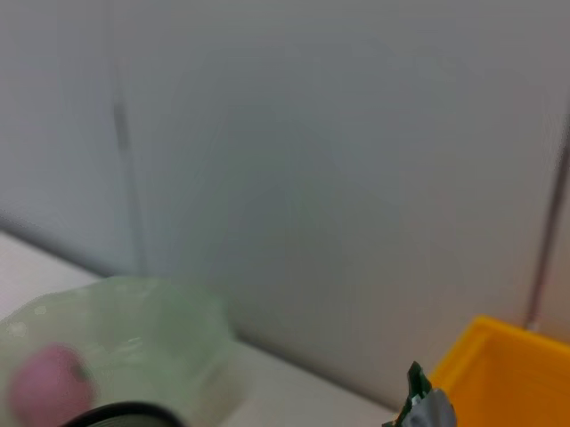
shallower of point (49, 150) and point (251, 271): point (251, 271)
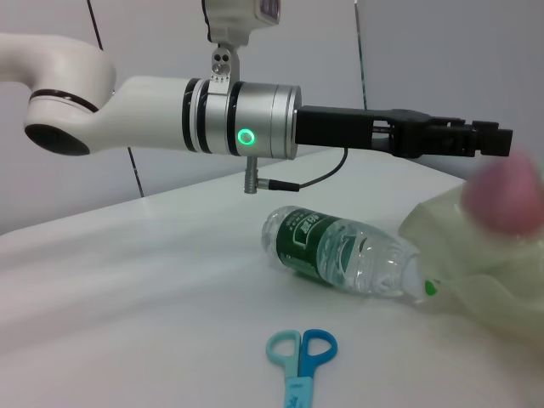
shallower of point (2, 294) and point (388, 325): point (388, 325)
